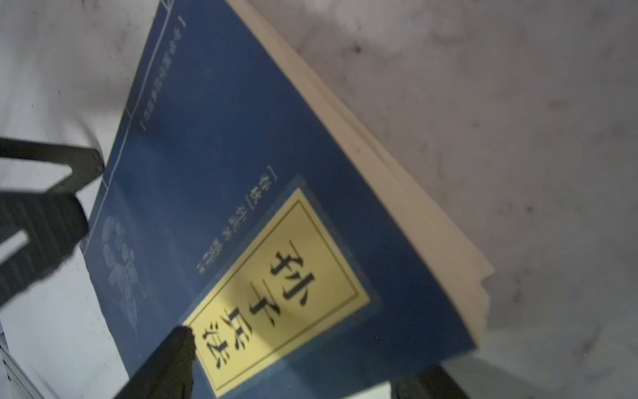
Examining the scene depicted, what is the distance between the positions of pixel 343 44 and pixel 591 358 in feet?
0.307

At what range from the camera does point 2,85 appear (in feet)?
0.675

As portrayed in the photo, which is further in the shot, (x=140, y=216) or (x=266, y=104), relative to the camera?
(x=140, y=216)

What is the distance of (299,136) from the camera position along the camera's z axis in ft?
0.250

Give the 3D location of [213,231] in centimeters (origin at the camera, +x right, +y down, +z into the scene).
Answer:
(-3.7, 1.0, 10.3)

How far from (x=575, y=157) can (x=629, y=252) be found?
21 mm

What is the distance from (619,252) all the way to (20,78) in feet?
1.008

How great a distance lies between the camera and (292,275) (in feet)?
0.283

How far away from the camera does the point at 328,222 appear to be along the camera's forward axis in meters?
0.076

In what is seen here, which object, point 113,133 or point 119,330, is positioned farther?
point 119,330

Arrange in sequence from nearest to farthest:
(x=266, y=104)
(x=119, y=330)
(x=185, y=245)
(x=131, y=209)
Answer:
(x=266, y=104)
(x=185, y=245)
(x=131, y=209)
(x=119, y=330)

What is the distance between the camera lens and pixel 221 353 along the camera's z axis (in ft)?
0.378

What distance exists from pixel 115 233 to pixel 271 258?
4.28 inches

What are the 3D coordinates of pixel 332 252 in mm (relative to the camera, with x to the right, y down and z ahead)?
(3, 12, 77)

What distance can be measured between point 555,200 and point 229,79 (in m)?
0.086

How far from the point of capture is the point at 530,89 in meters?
0.070

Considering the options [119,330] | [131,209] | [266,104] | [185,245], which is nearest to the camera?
[266,104]

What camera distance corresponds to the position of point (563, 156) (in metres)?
0.072

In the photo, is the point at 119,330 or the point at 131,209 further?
the point at 119,330

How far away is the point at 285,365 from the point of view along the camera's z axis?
0.095 meters

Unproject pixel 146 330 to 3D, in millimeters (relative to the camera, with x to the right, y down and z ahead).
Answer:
(-86, 61, 150)

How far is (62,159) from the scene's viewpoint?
146 millimetres

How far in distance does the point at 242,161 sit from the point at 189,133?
0.087 ft
